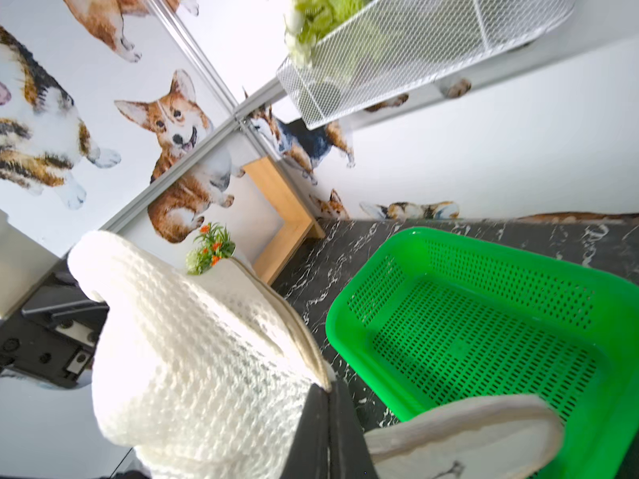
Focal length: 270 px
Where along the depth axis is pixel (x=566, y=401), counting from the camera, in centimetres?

30.8

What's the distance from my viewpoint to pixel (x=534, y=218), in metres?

0.513

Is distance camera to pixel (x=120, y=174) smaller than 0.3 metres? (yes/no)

no

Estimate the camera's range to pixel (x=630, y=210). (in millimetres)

420

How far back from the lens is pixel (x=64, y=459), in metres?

0.641

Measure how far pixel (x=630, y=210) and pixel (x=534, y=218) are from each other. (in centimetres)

12.6

